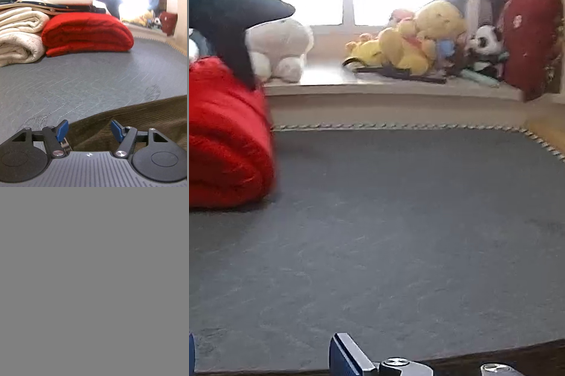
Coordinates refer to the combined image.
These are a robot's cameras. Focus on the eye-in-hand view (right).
dist the mattress located at (388,241) to the spot at pixel (196,47)? (in cm) A rough figure will do.
=> 59
How far is the mattress located at (388,241) from where the picture was taken? (in cm) A rough figure will do.
=> 75
Could you check which is nearer to the camera, the spot at pixel (449,304) or the spot at pixel (196,47)?
=> spot at pixel (449,304)
Taking depth into account, what's the distance between the spot at pixel (315,213) and the spot at pixel (449,304)? (in cm) A rough figure will do.
=> 34
Tell me the distance from the viewpoint to the spot at pixel (440,337). (in cm) A rough figure will do.
=> 53
